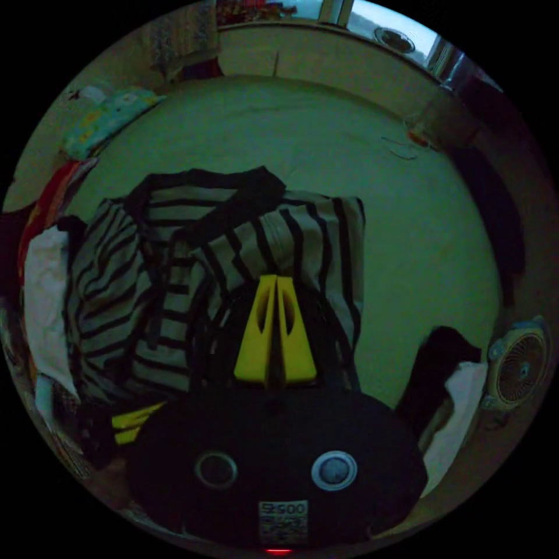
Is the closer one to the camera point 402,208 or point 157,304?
point 157,304

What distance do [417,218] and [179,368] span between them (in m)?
0.511

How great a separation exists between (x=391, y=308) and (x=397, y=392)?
0.456 feet

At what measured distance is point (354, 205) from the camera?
198 millimetres

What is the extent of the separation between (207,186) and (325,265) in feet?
0.733

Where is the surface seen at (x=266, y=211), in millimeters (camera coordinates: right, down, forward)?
(-19, -99, 210)

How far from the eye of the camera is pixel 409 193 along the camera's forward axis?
0.917 feet

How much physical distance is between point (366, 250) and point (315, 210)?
0.099 meters

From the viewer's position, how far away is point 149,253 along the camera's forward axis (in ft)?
0.609

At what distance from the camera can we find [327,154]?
0.918 feet

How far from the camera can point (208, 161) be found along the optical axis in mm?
249

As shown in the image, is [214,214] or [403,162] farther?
[403,162]

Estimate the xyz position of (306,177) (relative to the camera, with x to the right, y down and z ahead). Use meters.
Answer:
(0.046, -0.189, 0.252)

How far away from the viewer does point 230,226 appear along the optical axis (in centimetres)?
20.0

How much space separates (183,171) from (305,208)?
240mm

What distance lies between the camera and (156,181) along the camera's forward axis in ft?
0.711

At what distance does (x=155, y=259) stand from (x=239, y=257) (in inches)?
4.95

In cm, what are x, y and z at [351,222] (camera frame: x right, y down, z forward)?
(9.7, -8.4, 19.9)

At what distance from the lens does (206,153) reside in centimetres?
25.6

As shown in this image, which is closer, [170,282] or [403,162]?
[170,282]

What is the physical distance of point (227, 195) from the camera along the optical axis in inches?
8.66
